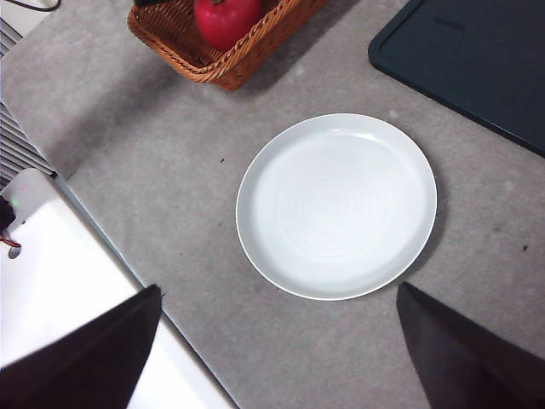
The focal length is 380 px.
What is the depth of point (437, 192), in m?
0.35
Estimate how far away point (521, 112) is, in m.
0.35
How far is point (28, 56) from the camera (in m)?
0.63
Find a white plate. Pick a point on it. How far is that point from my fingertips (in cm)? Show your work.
Where the fingertips would meet: pixel (282, 295), depth ~ 12.3 cm
White plate: pixel (336, 205), depth ~ 36.7 cm
Ahead = object depth - fingertip depth = 36.7 - 12.3 = 24.4 cm
Right of the fingertips ~ 5.4 cm
Down from the fingertips ~ -2.7 cm
Total distance = sqrt(ahead**2 + right**2 + down**2) = sqrt(24.4**2 + 5.4**2 + (-2.7)**2) = 25.1 cm
